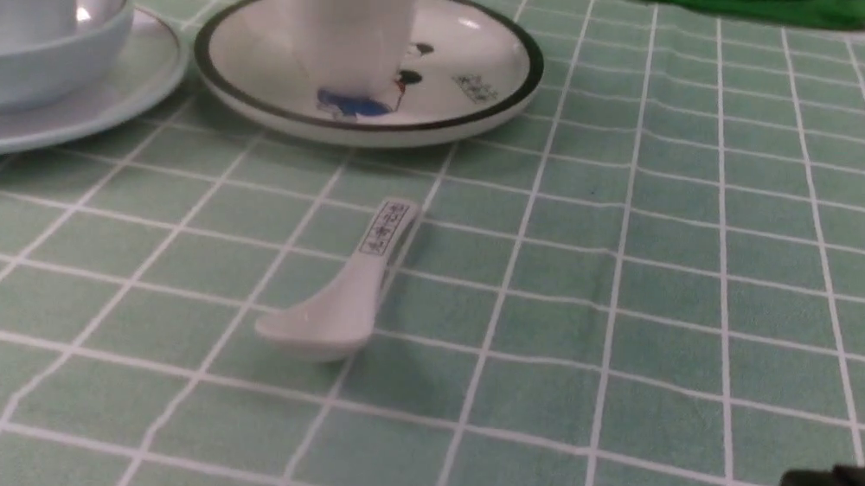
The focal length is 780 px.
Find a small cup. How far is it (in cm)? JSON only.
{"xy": [350, 33], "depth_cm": 39.8}
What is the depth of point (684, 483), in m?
0.27
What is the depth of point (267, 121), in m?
0.39
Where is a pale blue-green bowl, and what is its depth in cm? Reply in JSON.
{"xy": [28, 76], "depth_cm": 35.1}
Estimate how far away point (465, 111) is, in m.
0.43
